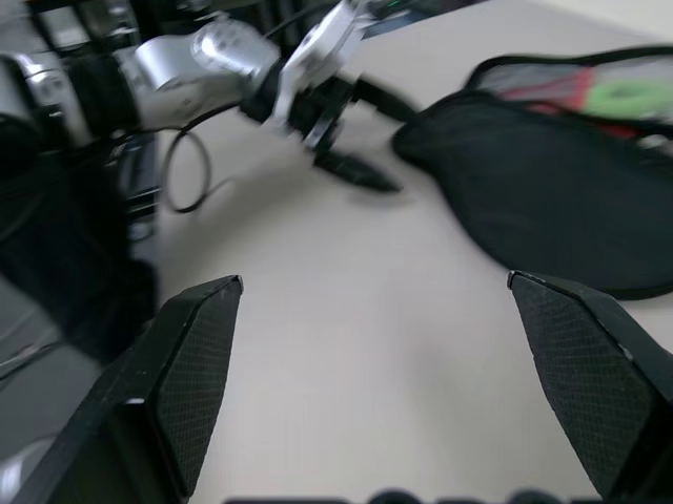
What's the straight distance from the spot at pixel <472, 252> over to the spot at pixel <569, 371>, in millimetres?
Approximately 216 millimetres.

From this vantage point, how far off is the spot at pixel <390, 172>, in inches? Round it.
Approximately 14 inches.

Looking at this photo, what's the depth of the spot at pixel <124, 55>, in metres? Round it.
Approximately 0.30 metres.

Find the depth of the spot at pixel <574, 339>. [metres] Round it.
Approximately 0.08 metres.

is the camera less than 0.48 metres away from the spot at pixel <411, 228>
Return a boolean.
True

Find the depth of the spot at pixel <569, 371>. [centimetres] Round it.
Approximately 8 centimetres.

